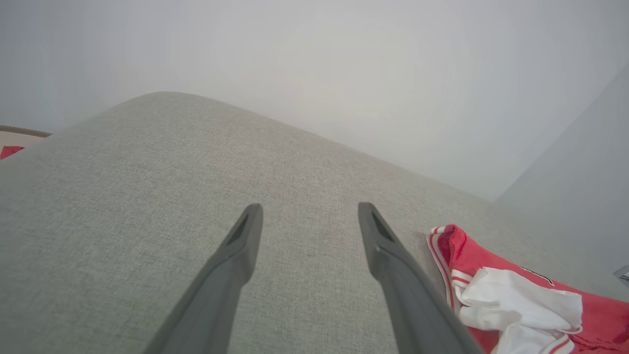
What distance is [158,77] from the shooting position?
61.7cm

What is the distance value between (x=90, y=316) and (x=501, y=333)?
0.313 metres

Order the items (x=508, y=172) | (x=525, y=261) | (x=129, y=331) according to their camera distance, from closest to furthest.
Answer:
1. (x=129, y=331)
2. (x=525, y=261)
3. (x=508, y=172)

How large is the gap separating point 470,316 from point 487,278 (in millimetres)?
39

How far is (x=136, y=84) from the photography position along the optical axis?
631 mm

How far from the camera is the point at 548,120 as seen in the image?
0.648 metres

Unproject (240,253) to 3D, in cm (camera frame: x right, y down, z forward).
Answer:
(-2.3, 2.7, 7.7)

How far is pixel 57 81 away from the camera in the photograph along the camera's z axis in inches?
25.00

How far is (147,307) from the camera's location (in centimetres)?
15.6

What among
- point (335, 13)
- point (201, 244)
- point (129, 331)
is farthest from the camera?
point (335, 13)

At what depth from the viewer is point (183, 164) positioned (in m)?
0.269

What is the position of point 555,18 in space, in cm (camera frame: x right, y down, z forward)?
(54.2, -34.1, 50.4)

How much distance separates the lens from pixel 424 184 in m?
0.383

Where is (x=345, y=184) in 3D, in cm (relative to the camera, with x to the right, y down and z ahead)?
(4.2, 1.9, 32.0)

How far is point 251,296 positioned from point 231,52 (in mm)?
563

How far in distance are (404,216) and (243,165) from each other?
207 millimetres

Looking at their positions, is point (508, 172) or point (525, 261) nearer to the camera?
point (525, 261)

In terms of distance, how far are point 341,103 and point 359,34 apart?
16.3cm

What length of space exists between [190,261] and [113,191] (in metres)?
0.107

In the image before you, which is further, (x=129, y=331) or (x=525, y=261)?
(x=525, y=261)

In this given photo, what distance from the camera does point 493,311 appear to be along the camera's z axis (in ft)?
0.675

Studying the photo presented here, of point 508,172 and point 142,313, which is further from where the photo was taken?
point 508,172

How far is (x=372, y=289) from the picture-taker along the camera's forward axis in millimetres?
208
